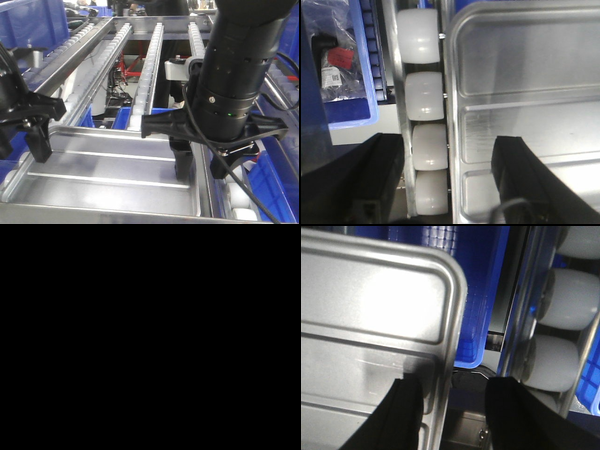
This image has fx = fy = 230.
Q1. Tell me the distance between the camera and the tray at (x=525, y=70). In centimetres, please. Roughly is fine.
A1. 13

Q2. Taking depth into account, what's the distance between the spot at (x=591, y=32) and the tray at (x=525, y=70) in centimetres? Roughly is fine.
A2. 4

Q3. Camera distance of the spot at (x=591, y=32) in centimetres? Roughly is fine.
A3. 12

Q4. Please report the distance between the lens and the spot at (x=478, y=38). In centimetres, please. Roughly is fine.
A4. 12

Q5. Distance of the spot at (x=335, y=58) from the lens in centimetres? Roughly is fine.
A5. 62

